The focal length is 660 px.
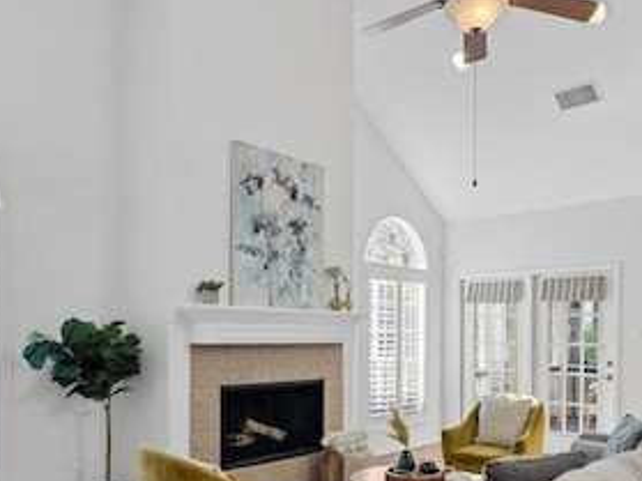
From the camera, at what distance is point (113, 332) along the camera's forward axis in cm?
456

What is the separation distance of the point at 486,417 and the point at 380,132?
3.58 meters

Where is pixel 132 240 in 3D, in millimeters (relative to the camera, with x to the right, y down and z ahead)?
(-1405, 29, 5062)

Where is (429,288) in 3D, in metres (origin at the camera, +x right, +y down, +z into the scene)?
(1.36, 0.63, 8.18)

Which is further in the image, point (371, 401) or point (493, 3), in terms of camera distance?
point (371, 401)

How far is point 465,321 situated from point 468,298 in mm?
290

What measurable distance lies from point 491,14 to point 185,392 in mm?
3146

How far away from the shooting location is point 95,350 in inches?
175

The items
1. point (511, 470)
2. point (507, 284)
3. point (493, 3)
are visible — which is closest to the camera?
point (511, 470)

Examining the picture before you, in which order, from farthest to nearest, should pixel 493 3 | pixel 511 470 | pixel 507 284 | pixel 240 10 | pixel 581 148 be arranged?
pixel 507 284 > pixel 581 148 > pixel 240 10 > pixel 493 3 > pixel 511 470

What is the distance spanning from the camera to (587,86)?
5926mm

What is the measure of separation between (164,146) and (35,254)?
117 centimetres

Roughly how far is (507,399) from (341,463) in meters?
1.48

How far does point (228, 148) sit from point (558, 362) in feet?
14.8

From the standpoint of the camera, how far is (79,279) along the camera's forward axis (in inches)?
194

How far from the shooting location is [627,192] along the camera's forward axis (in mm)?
6841

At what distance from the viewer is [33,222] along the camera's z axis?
4748 mm

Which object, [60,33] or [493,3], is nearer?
[493,3]

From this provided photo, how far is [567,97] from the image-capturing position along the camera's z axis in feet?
20.0

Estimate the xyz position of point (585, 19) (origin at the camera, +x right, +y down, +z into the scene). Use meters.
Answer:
(1.24, -1.01, 3.22)

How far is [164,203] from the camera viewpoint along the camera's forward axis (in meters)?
4.79

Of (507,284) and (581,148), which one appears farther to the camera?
(507,284)

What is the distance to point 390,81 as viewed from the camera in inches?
270
